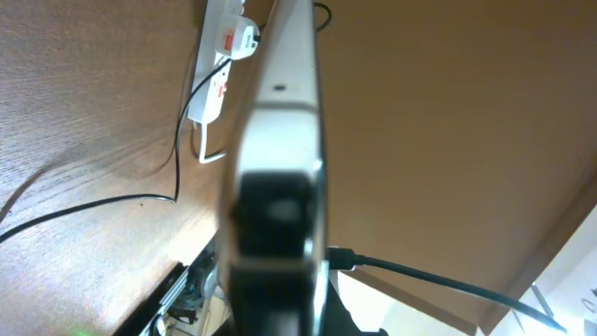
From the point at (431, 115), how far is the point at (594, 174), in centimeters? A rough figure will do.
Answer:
36
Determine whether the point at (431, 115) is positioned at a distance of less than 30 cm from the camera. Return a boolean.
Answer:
false
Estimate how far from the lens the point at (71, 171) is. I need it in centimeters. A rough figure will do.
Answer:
27
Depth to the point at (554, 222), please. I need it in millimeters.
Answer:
723
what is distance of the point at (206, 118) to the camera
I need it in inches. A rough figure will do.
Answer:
17
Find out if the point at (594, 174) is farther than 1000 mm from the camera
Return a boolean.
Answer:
false
